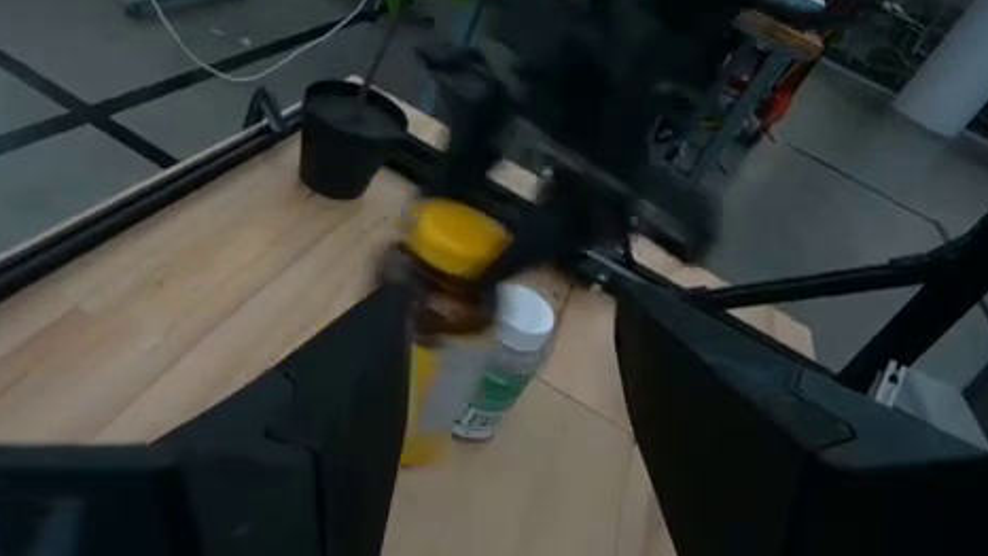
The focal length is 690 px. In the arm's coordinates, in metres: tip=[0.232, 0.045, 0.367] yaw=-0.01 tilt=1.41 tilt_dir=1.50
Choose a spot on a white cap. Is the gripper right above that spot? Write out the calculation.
White cap: at (524, 317)
Where the gripper would land: below the image
Error right in the image ≈ 0.123 m
Error up in the image ≈ 0.282 m
Image right, in the arm's axes = (cos(yaw), sin(yaw)) = (cos(-0.01), sin(-0.01)) = (1.000, -0.010)
Image up, in the arm's axes = (-sin(yaw), cos(yaw)) = (0.010, 1.000)
Move = error right · image right + error up · image up = 0.123 · (1.000, -0.010) + 0.282 · (0.010, 1.000) = (0.126, 0.281) m
Goal = tip + move = (0.232, 0.045) + (0.126, 0.281) = (0.358, 0.326) m
Distance to move = √(0.126² + 0.281²) = 0.308 m
Lined up (within 0.02 m)? 0.308 ≥ 0.02, so no
